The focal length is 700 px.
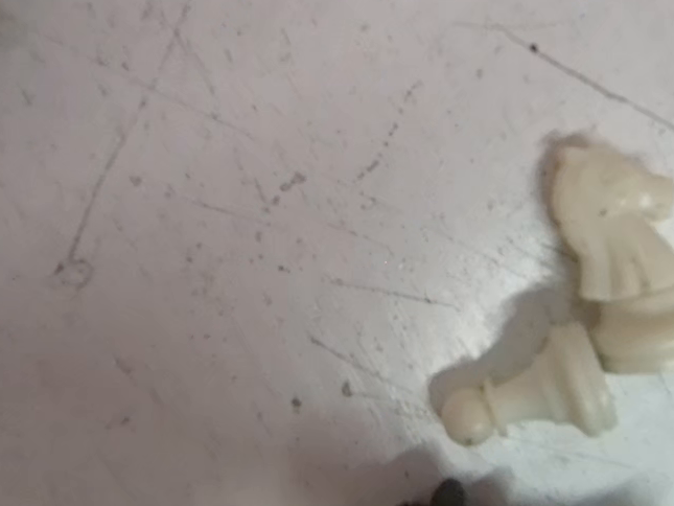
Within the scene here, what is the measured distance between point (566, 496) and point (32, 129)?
0.097 meters

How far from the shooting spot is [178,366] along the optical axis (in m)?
0.104

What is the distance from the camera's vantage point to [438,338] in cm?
10.7

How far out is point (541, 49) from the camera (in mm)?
100

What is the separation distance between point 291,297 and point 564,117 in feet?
0.156

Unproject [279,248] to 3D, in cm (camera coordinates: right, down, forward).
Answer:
(-0.8, -0.1, 10.2)

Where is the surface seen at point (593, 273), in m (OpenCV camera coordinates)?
(0.037, 0.003, 0.100)

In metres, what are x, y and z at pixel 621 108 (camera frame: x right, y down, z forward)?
(0.043, -0.020, 0.103)

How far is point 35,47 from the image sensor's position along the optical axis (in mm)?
94

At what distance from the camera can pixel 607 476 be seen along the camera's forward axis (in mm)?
115

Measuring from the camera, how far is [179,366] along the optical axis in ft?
0.342

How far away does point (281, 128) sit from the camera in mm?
99

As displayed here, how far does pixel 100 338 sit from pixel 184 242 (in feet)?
0.058

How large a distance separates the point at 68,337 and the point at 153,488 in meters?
0.025

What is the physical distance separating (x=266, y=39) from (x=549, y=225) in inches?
1.93

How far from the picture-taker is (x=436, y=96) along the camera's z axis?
100 mm

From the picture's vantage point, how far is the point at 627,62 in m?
0.102
